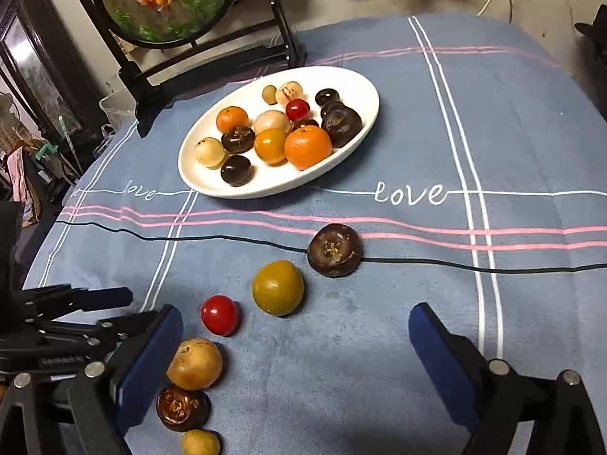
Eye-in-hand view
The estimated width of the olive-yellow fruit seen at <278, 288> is 40 millimeters.
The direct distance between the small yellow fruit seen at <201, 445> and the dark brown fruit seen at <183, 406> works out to 35 millimeters.
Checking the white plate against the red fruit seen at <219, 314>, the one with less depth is the red fruit.
